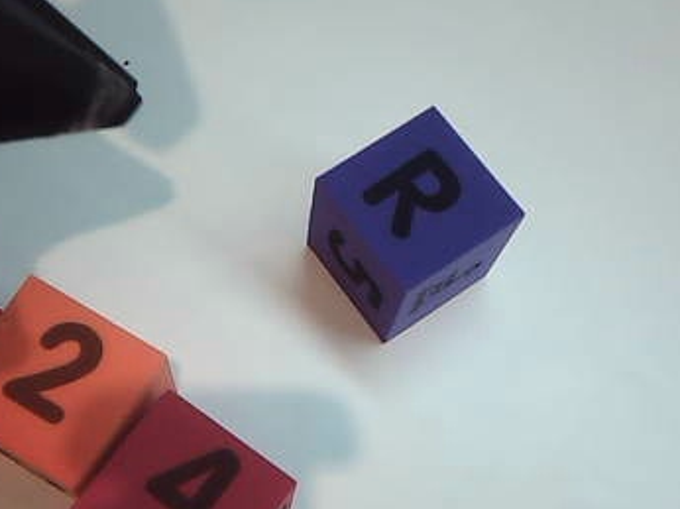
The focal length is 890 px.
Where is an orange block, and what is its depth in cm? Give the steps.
Location: (56, 382)
Opposite edges: (11, 457), (103, 319)
Size in the image = √((103 - 11)² + (457 - 319)²) = 166 px
Physical size ≈ 5.0 cm
Distance from the camera = focal length × physical size / size in the image = 890 × 5.0 / 166 = 26.8 cm
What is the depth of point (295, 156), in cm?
35.5
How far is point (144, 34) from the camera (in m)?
0.367
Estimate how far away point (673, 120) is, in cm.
36.8
